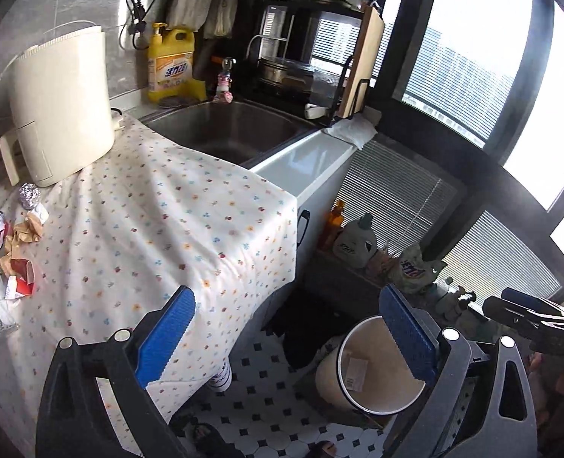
In the comparison between point (x=370, y=171) and point (x=241, y=169), the closer to the camera is point (x=241, y=169).
The Euclidean distance from point (x=443, y=233) to point (x=370, y=171) measures 0.38 metres.
Of point (x=358, y=37) and point (x=126, y=102), the one in front from the camera's view is point (x=358, y=37).
Out of point (x=474, y=121) and point (x=369, y=200), closest to the camera is point (x=474, y=121).
Point (x=369, y=200) and point (x=474, y=121) are 0.51 metres apart.
The vector from point (x=241, y=169) to point (x=126, y=102) has a length of 0.49 metres.
The picture puts point (x=443, y=233) at a depth of 0.74 metres.
